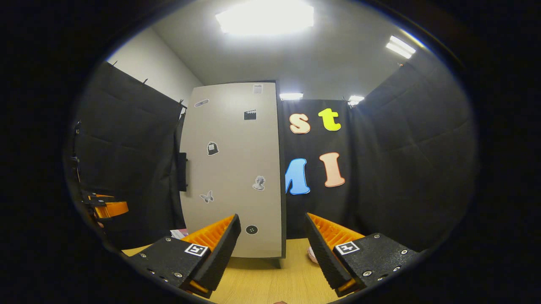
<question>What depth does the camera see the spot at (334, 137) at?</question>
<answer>Around 1.002 metres.</answer>
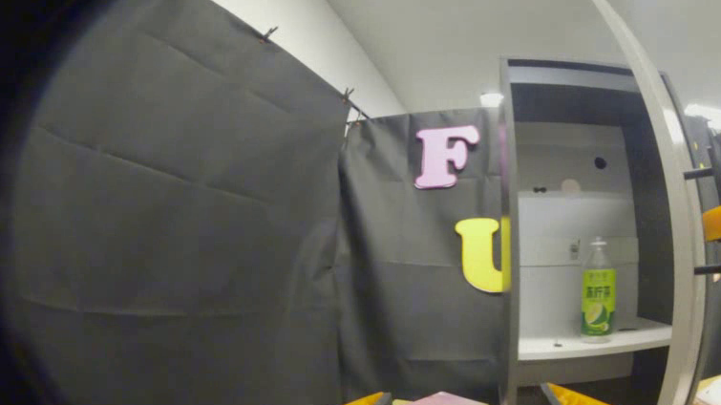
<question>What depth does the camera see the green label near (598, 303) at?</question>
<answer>Around 0.386 metres.</answer>
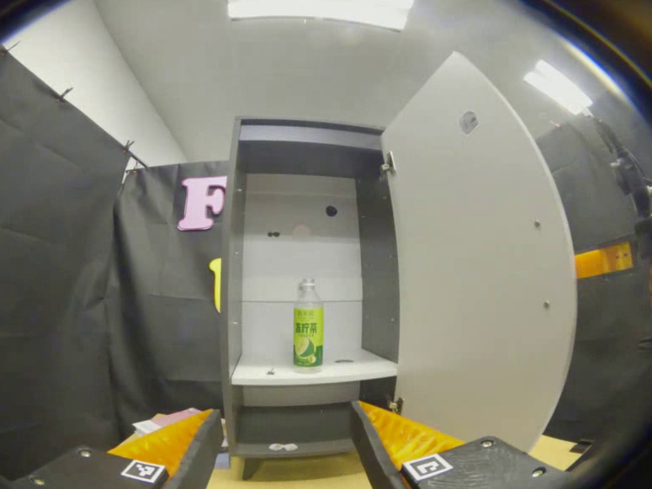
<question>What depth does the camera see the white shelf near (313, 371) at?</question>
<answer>Around 0.514 metres.</answer>
